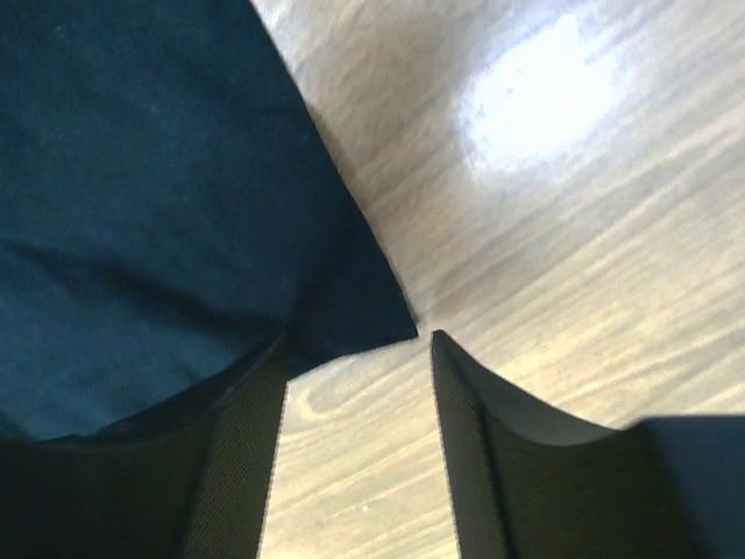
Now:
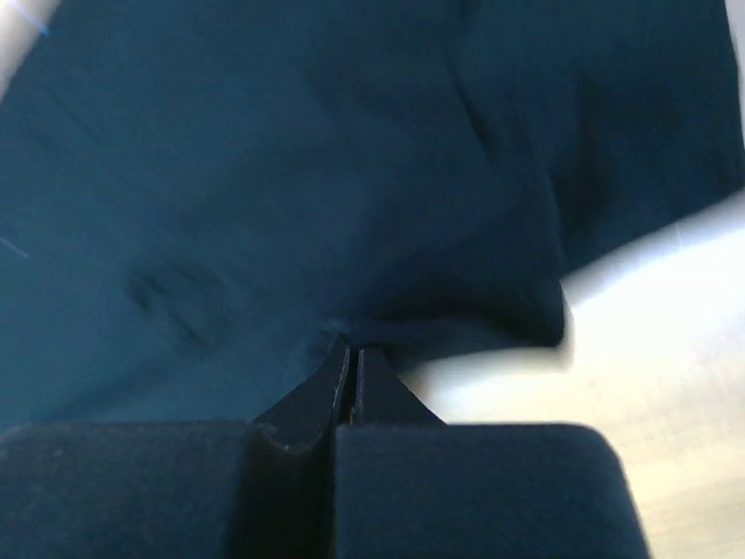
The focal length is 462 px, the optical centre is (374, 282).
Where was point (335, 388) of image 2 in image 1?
on the gripper
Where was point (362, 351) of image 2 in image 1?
on the gripper
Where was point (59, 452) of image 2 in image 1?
on the gripper
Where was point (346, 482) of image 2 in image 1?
on the gripper
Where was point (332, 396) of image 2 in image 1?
on the gripper
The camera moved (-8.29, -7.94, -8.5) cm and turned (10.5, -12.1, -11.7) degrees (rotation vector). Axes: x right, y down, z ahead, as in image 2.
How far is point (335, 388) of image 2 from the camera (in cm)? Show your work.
Same point in image 1: it moves with the camera, so can't triangulate
Depth ≈ 9.8 cm
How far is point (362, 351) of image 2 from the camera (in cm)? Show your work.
Same point in image 1: it moves with the camera, so can't triangulate
Depth ≈ 12.6 cm
